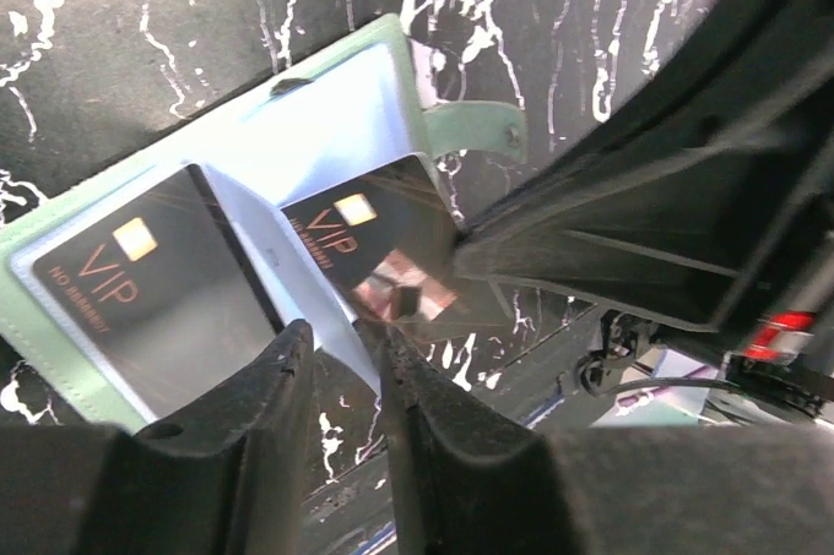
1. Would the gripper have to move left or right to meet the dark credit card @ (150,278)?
left
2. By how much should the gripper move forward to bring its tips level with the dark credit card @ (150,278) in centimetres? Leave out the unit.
1.7
